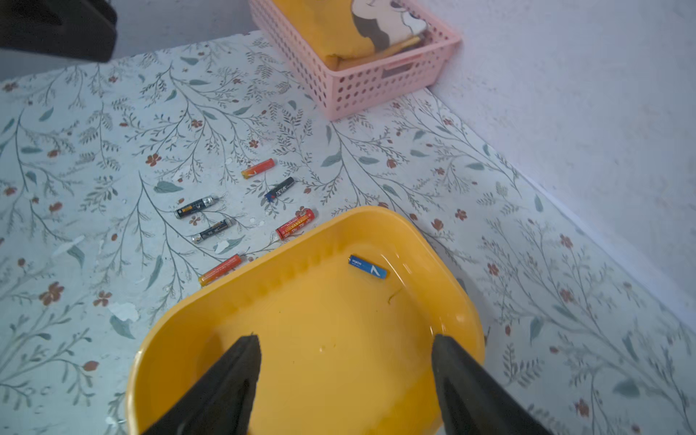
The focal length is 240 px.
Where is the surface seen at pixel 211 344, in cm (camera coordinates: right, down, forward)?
(-12.2, 11.2, 22.2)

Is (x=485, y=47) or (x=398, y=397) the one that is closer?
(x=398, y=397)

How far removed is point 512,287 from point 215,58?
57.2cm

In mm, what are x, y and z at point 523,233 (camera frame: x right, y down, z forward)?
(244, 26, 333)

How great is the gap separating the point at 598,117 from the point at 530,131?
7.8cm

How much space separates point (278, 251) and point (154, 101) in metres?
0.339

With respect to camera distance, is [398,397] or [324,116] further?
[324,116]

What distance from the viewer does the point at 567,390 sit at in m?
0.246

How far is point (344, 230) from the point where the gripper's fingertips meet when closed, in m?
0.163

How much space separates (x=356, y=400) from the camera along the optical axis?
0.221 metres

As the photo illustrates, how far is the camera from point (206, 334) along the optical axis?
8.60 inches

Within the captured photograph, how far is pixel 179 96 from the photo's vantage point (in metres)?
0.382

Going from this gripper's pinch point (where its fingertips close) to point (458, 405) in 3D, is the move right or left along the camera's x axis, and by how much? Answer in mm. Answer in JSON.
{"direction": "right", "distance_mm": 37}

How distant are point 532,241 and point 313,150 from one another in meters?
0.326

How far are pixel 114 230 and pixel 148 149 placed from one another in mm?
114

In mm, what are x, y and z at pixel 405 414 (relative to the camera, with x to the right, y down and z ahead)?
(54, 165, 214)

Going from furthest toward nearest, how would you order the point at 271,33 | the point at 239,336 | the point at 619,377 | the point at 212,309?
the point at 271,33
the point at 619,377
the point at 239,336
the point at 212,309

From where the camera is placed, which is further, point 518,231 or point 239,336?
point 518,231

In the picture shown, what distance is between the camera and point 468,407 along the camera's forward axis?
2.95 inches

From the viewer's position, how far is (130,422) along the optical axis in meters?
0.147

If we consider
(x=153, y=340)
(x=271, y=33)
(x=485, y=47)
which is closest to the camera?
(x=153, y=340)

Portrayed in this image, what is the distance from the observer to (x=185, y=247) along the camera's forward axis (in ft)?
0.896

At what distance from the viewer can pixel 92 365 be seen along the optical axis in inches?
8.40

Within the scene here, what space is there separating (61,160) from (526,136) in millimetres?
657

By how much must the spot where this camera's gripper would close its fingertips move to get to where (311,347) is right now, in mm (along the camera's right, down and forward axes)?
(-33, 71, 142)

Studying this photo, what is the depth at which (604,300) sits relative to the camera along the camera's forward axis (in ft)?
0.977

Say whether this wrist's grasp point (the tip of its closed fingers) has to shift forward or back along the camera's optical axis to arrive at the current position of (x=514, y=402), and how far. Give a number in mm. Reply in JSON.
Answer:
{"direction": "back", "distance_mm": 31}
